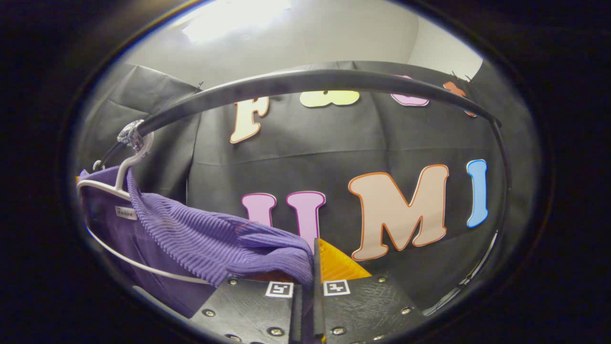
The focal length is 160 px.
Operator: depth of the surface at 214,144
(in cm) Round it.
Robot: 61 cm
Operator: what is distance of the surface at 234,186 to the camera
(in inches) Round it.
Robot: 22 in
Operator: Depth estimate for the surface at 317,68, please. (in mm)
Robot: 638 mm
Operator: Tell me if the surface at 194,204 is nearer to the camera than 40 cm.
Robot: No
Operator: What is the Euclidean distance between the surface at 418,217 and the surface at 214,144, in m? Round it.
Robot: 0.87 m
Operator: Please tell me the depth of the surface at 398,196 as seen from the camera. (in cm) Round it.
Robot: 38 cm
